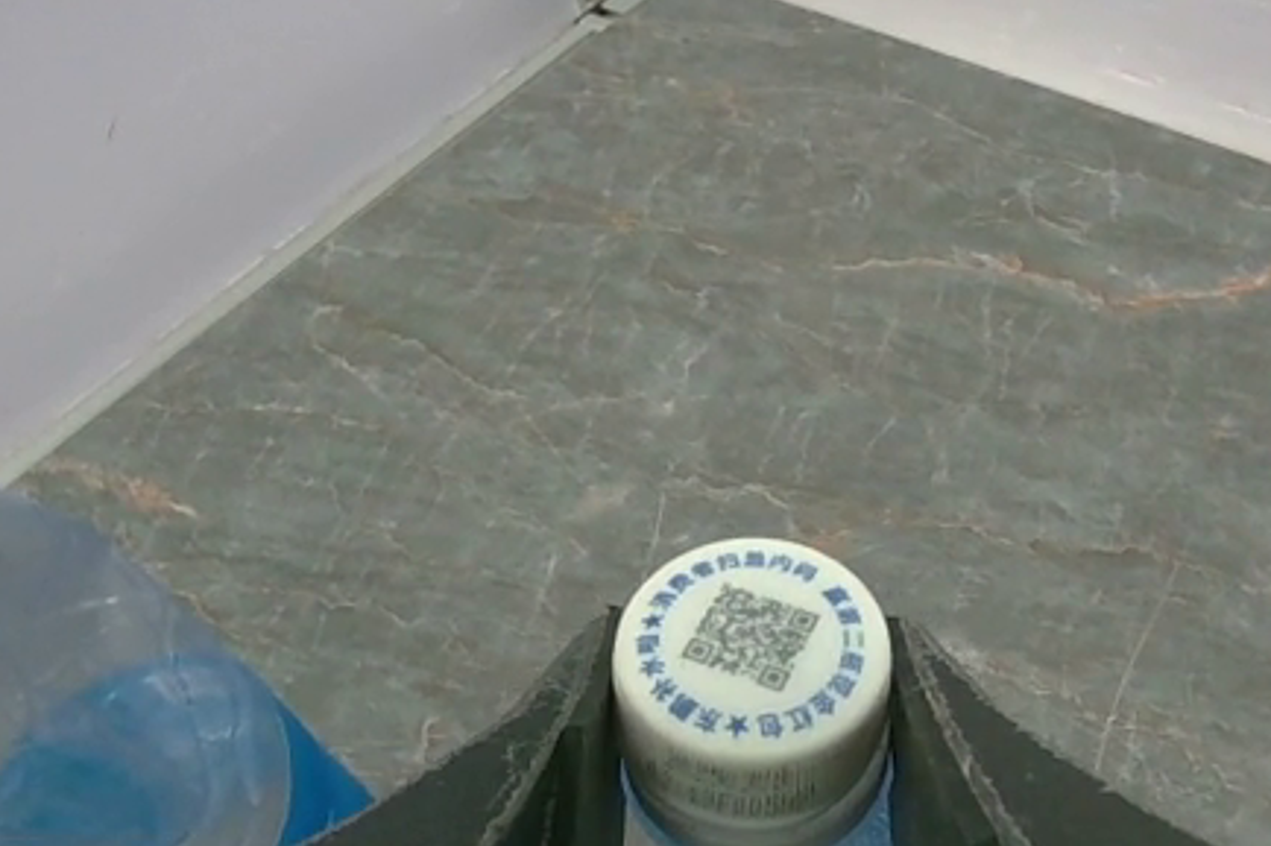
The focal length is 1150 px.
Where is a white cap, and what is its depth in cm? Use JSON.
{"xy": [754, 651], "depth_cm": 12.1}
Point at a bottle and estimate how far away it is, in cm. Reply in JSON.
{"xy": [42, 706], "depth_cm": 16.7}
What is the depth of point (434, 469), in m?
0.403
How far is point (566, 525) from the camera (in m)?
0.385
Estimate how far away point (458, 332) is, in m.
0.443
